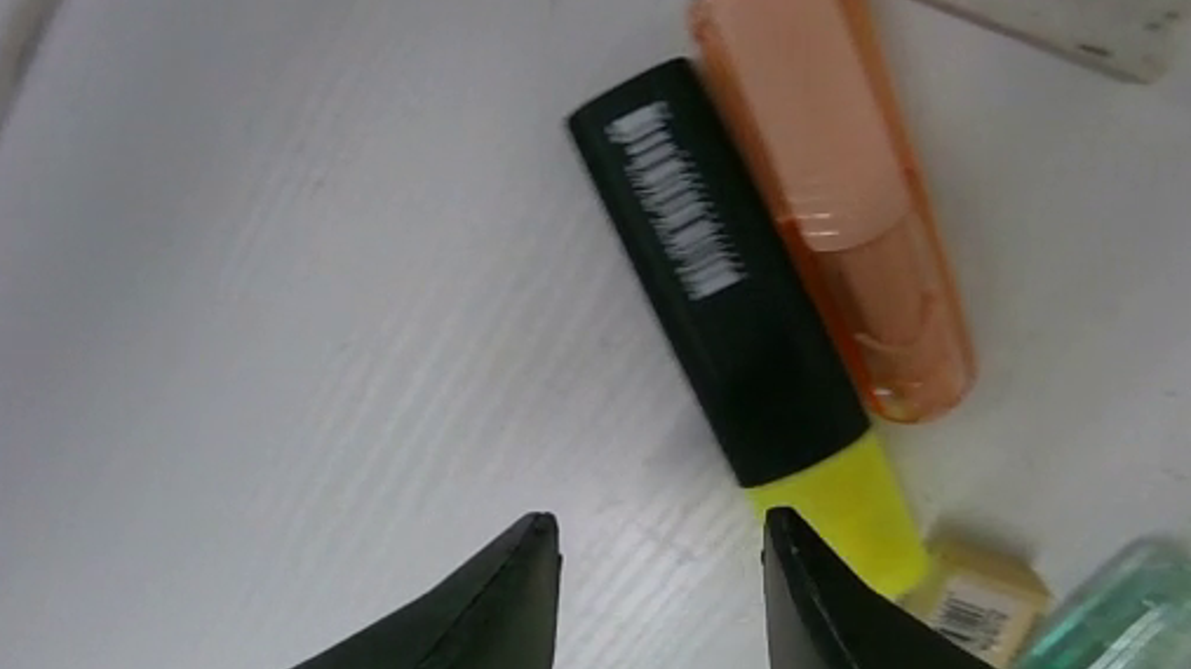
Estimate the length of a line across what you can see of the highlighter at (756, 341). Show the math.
Real size ≈ 2.6 cm
Endpoints: (686, 376), (816, 312)
Size in pixels = √((816 - 686)² + (376 - 312)²) = 145 px
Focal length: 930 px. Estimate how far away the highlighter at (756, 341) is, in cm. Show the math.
Distance from the camera = focal length × real size / size in pixels = 930 × 2.6 / 145 = 16.7 cm
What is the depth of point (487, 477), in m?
0.185
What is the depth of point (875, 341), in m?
0.164
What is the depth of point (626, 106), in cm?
15.1
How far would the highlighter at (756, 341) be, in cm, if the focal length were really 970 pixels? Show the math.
Distance from the camera = focal length × real size / size in pixels = 970 × 2.6 / 145 = 17.4 cm
